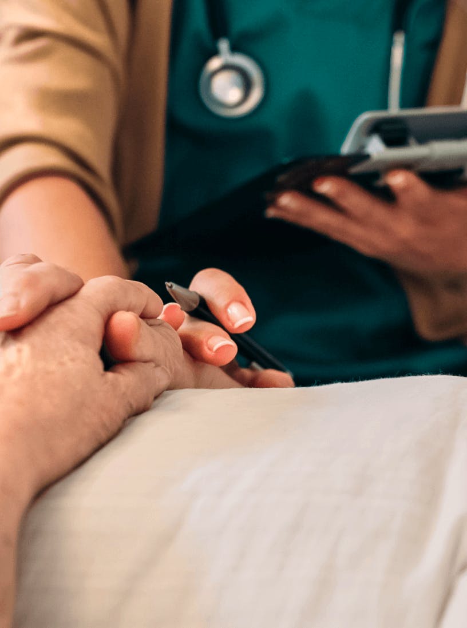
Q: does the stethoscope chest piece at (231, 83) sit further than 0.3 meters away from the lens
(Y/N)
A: Y
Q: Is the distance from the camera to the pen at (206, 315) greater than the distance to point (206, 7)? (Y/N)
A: N
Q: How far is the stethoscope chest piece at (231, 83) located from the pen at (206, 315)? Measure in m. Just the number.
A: 0.275
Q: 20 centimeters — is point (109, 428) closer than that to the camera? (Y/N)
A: N
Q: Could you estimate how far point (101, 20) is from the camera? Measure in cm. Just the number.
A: 72.8
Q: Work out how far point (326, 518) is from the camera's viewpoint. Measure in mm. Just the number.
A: 377
